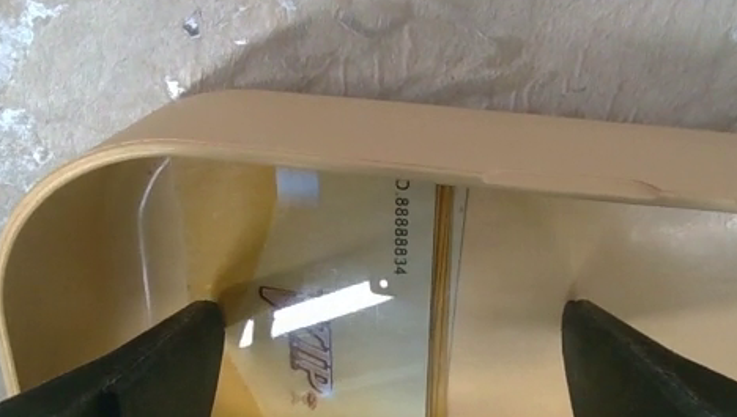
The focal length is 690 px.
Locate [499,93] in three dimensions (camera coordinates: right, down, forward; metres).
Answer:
(0.026, -0.023, 0.137)

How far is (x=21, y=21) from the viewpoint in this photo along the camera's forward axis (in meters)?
0.144

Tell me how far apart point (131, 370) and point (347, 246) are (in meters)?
0.053

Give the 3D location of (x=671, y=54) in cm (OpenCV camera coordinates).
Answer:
(5.8, -3.0, 13.0)

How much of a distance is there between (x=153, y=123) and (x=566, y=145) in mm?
69

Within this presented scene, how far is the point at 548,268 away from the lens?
147mm

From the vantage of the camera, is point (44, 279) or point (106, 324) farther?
point (106, 324)

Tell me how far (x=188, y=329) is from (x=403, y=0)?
2.93 inches

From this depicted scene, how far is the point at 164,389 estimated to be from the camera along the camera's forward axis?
0.114 m

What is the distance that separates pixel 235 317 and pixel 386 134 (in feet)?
0.205

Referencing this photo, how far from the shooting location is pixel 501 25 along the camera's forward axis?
0.434 feet

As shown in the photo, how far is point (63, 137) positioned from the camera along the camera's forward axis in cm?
15.4

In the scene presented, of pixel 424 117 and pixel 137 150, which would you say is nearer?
pixel 137 150

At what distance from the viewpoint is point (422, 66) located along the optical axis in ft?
0.451

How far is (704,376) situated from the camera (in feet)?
0.316

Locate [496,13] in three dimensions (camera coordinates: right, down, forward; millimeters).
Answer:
(25, -37, 132)

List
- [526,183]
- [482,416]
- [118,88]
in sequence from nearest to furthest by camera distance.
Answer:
[526,183]
[118,88]
[482,416]

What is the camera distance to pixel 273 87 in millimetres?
143

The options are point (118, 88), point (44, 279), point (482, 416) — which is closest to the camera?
point (44, 279)

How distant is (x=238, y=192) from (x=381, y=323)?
0.136 ft

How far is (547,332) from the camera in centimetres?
15.6

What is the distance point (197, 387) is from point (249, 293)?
0.025 m

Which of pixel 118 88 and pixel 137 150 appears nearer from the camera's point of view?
pixel 137 150
